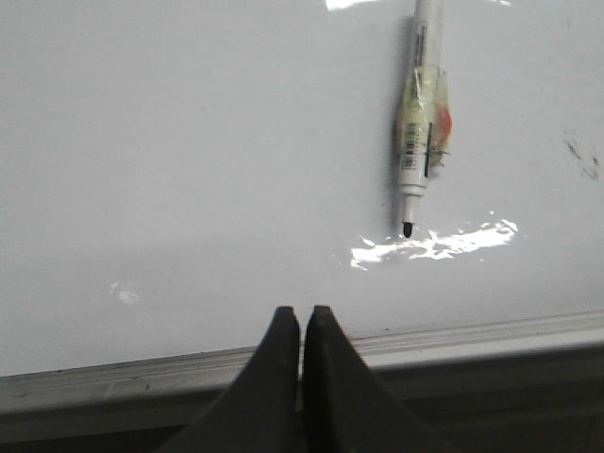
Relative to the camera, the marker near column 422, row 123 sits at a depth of 236 mm.
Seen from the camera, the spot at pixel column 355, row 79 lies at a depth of 263 mm.
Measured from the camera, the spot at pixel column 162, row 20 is 268 mm away.
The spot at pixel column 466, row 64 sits 263 mm from the camera.
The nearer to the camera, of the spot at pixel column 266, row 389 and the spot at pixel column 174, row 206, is the spot at pixel column 266, row 389.
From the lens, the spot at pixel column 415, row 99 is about 239 mm away.
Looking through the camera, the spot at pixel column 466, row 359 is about 244 mm away.
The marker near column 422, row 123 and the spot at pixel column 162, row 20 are 158 mm apart.
